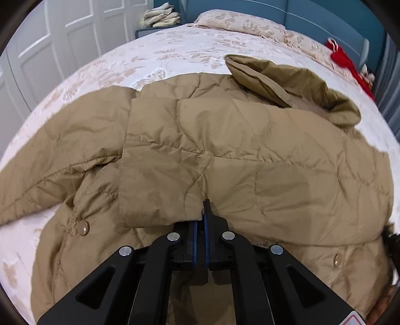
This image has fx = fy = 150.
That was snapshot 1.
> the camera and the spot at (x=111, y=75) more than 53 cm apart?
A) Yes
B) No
B
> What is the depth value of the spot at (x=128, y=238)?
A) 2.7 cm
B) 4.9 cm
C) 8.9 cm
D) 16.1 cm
C
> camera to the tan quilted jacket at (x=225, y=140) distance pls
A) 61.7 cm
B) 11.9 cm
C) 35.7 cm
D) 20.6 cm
B
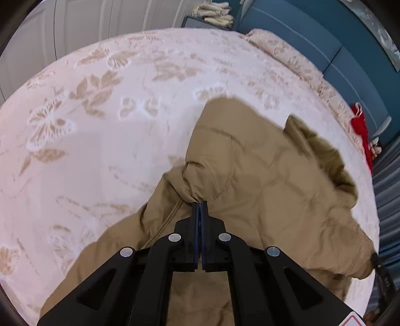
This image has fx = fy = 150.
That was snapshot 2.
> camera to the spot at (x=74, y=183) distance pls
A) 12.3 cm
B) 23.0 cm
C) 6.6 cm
A
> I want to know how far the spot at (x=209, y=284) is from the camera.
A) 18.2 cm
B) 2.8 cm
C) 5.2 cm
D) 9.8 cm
D
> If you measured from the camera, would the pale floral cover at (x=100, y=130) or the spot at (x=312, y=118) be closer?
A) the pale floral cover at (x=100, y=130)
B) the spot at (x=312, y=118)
A
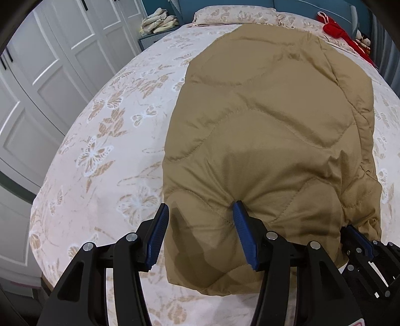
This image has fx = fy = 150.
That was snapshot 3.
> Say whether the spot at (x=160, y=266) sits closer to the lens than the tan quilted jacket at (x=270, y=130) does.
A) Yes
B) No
B
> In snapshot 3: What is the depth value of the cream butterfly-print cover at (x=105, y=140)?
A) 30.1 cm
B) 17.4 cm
A
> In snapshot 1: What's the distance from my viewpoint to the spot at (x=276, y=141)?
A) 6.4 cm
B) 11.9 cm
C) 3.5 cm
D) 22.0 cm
B
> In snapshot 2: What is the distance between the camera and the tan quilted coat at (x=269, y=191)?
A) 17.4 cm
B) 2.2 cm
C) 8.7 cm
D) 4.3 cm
A
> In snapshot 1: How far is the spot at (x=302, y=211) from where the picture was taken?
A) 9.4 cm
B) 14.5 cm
A
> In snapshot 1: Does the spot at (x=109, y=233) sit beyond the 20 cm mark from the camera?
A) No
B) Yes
A
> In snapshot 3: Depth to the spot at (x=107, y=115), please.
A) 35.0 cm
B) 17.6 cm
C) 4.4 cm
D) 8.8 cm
A
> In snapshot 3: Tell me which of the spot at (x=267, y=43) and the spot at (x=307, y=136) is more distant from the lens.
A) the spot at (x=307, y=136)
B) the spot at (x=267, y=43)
B
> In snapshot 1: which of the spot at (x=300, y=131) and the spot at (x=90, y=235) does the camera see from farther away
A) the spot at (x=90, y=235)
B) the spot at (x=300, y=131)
B
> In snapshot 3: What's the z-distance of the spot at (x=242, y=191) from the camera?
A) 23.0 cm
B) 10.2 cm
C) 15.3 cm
B
